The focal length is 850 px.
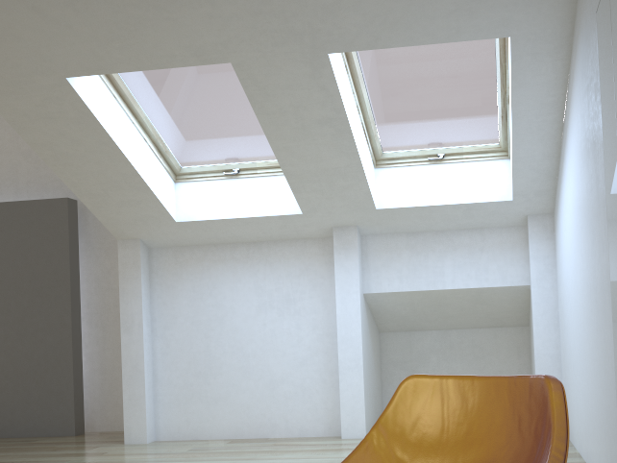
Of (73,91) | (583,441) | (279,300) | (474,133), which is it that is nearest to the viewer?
(583,441)

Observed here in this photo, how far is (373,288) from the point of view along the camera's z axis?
276 inches

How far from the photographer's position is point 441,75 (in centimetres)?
581

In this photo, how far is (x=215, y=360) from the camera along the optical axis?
724cm

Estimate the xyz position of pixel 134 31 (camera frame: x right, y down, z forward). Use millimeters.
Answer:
(-977, -1122, 5026)

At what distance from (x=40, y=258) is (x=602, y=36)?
239 inches

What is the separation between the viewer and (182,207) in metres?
7.03

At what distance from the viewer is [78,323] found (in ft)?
27.1

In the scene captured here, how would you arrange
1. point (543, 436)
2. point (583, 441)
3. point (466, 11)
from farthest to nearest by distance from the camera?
1. point (583, 441)
2. point (466, 11)
3. point (543, 436)

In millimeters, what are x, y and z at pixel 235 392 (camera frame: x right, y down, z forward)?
(-611, 1358, 7175)

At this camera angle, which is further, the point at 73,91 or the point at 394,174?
the point at 394,174

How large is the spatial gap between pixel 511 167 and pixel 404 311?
1.76 m

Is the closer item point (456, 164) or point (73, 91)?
point (73, 91)

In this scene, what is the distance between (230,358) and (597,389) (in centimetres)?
363

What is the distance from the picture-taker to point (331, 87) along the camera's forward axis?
537 centimetres

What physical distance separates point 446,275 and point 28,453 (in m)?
3.64

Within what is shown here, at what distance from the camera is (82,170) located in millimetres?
6402

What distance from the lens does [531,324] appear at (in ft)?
22.2

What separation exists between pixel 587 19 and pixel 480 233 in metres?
2.88

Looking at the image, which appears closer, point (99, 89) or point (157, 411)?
point (99, 89)

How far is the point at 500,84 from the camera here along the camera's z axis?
5800mm

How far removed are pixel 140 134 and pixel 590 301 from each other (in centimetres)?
357

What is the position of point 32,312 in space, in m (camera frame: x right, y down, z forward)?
(-2.60, 0.78, 8.25)
